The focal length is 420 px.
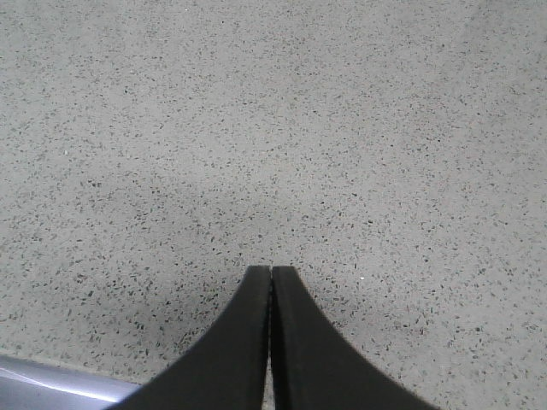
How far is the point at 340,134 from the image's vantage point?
13.58 inches

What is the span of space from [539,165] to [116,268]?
33.1cm

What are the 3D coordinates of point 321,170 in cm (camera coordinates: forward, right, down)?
(32.4, 3.9, -1.9)

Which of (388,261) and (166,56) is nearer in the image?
(388,261)

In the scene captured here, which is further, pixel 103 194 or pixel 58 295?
pixel 103 194

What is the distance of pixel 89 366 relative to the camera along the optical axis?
24.4cm

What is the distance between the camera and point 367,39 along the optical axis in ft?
1.341

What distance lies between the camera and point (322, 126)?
0.348 m

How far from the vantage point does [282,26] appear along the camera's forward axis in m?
0.410

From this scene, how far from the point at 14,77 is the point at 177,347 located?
26.7 cm

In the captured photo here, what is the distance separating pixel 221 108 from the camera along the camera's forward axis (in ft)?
1.153

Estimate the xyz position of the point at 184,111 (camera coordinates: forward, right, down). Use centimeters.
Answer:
(34.7, -7.1, -6.9)

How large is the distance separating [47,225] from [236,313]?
0.805 feet

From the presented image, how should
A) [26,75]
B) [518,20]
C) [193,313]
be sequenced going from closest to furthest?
[193,313] < [26,75] < [518,20]

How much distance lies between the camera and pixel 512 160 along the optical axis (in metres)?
0.342

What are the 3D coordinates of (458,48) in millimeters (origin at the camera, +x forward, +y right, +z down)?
(411, 182, -142)

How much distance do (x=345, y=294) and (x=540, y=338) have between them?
0.125 metres

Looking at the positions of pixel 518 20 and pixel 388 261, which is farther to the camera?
pixel 518 20

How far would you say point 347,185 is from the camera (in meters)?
0.318

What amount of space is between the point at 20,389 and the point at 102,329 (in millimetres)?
50

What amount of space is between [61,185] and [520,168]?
35.0 cm

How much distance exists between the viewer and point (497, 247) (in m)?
0.300

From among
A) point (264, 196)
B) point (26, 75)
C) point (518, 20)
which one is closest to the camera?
point (264, 196)
